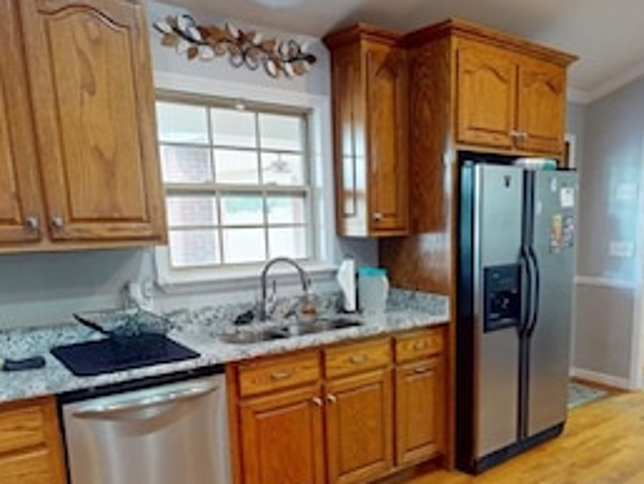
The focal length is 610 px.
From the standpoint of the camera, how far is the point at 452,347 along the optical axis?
310 cm

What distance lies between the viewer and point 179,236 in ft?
10.2

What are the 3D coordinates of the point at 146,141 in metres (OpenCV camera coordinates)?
(-0.62, -0.35, 2.55)

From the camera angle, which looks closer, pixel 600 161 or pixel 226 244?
pixel 226 244

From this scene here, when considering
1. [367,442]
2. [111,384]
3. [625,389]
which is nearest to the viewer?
[111,384]

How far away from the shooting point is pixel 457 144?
3023mm

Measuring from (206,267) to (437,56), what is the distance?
153 cm

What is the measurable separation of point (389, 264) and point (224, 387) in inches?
53.6

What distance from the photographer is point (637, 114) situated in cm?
417

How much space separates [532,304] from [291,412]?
1.43 meters

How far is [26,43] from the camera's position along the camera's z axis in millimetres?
2351

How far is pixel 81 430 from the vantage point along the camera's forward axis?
2181mm

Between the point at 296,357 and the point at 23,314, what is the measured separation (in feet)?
3.52

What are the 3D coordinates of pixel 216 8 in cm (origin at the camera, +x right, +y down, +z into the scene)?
(-42, -101, 302)

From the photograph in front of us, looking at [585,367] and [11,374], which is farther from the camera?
[585,367]

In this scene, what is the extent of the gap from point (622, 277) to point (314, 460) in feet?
9.47

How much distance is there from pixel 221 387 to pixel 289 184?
51.3 inches

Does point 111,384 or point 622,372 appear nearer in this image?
point 111,384

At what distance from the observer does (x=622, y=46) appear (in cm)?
389

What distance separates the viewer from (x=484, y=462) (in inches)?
121

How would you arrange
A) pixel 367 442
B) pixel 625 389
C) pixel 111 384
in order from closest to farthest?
pixel 111 384, pixel 367 442, pixel 625 389

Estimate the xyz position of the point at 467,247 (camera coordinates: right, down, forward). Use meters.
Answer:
(0.75, 0.03, 3.01)

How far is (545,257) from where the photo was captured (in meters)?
3.21
